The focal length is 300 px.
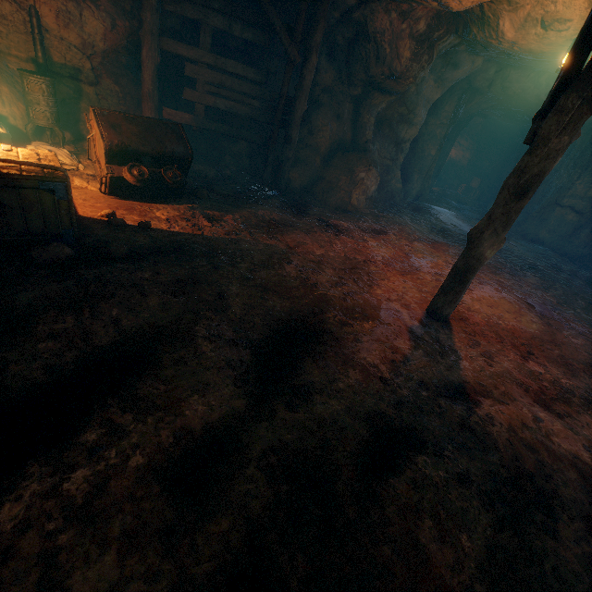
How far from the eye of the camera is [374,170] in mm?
8844

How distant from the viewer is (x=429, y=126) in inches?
477

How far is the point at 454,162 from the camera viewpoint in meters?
20.3

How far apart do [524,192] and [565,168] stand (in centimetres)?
1266

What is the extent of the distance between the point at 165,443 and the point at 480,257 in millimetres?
4322

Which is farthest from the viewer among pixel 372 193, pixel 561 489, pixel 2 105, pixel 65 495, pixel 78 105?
pixel 372 193

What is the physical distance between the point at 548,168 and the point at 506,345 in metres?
2.60

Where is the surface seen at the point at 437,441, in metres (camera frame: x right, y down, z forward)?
(1.27, 1.31, 2.66)

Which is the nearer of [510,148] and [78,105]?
[78,105]

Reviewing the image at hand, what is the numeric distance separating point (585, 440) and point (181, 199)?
22.9ft

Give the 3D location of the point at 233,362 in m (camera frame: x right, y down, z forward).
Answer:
(-0.60, 0.64, 2.85)

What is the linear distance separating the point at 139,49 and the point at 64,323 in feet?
26.5

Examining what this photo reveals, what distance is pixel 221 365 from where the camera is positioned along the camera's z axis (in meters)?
2.75

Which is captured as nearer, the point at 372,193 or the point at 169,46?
the point at 169,46

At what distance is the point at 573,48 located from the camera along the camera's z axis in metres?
3.50

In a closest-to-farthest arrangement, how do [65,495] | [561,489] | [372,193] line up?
[65,495]
[561,489]
[372,193]

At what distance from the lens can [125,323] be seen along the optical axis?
280 centimetres

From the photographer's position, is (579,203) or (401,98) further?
(579,203)

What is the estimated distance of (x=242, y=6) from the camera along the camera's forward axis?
21.0ft

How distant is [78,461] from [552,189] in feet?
57.2

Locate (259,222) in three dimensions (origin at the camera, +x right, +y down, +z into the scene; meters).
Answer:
(-0.74, -1.49, 6.00)

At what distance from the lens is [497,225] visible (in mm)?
3906

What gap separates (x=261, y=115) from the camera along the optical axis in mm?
7594
